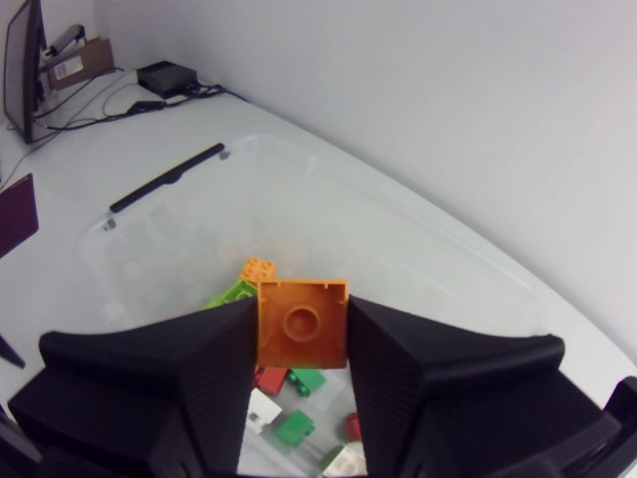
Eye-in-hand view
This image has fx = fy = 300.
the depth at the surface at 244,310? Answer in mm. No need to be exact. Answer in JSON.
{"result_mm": 82}
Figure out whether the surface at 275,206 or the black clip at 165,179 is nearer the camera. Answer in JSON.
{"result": "black clip at 165,179"}
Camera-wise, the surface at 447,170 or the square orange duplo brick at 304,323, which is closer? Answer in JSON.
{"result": "square orange duplo brick at 304,323"}
